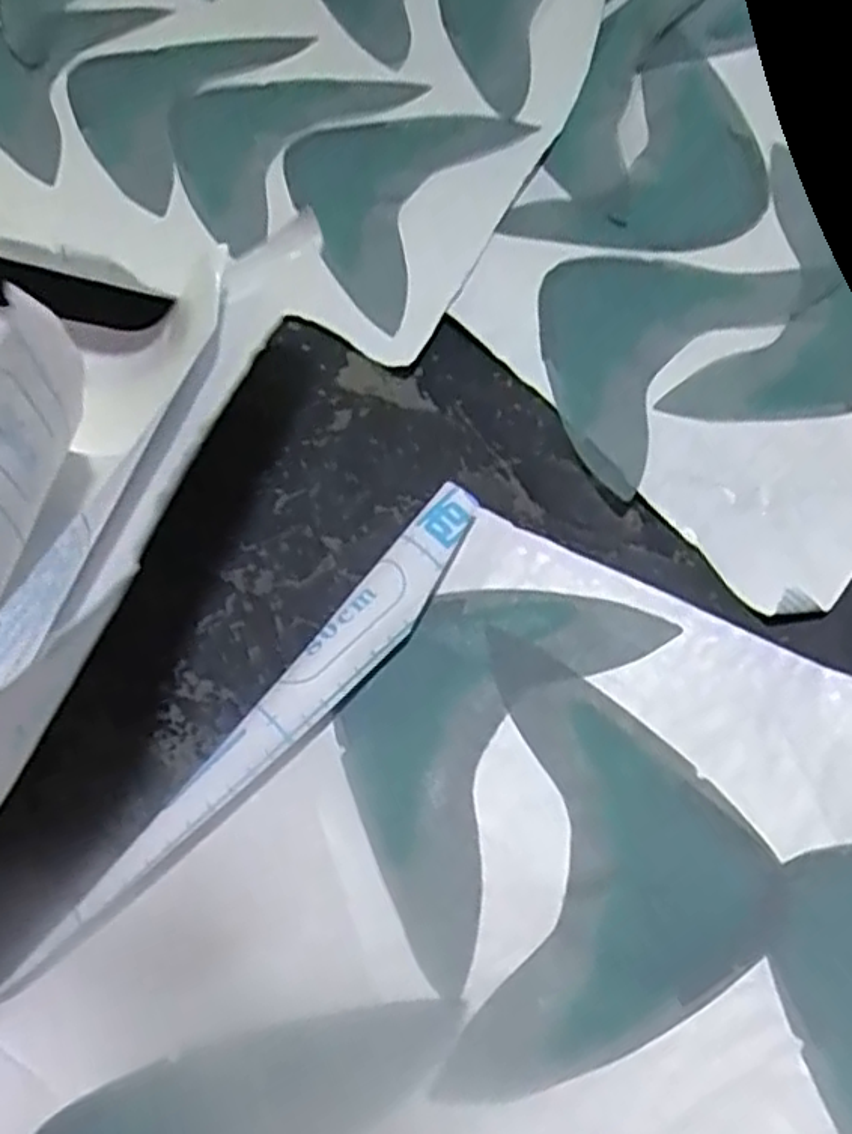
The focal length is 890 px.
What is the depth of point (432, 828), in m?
0.363
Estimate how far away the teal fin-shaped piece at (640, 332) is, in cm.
46.3
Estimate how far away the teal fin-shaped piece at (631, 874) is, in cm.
34.2
